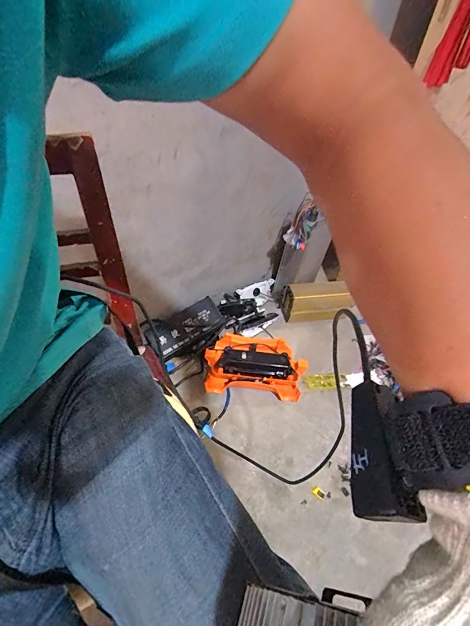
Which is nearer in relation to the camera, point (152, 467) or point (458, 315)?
point (458, 315)

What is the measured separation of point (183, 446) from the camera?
0.30 meters

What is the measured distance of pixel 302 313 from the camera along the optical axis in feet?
3.74

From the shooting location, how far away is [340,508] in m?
0.73

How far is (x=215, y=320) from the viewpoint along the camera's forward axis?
947 mm

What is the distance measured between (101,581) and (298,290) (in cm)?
93.6

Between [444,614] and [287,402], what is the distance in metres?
0.80

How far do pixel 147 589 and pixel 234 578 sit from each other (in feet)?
0.20

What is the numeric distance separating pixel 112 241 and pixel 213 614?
421mm

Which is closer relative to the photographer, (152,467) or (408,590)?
(408,590)

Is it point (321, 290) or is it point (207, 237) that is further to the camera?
point (321, 290)

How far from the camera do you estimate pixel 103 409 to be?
0.28 metres

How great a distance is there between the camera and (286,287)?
43.34 inches

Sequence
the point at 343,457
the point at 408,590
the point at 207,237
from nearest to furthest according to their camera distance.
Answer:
the point at 408,590 → the point at 343,457 → the point at 207,237

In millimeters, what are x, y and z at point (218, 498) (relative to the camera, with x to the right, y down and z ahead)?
(-14, 152, 277)

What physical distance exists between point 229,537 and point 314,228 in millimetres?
888

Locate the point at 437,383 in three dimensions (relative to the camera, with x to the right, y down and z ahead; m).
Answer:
(0.083, 0.029, 0.138)

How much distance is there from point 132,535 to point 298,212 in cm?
87.7

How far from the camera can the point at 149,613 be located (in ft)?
0.75

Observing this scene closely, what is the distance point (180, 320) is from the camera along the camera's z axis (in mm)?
915

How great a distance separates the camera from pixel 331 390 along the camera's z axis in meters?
0.94

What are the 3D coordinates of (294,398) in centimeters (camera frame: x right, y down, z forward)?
(15.7, 22.4, 89.2)

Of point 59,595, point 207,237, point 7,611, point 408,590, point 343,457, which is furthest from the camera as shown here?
point 207,237
